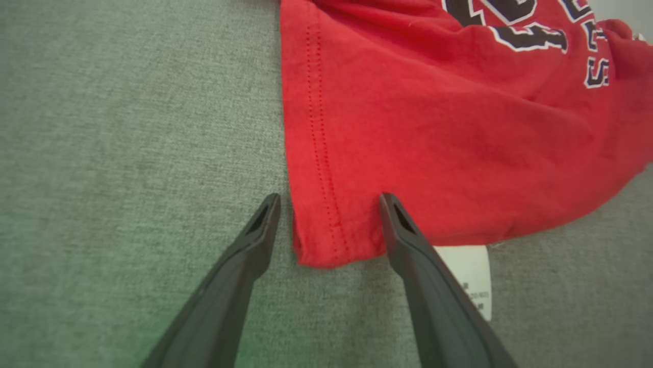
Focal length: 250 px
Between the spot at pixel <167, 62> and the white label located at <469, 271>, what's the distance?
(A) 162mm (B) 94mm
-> A
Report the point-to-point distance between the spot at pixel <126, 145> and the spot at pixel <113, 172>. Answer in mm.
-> 11mm.
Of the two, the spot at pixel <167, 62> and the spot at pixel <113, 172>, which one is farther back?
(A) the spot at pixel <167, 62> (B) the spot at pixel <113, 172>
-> A
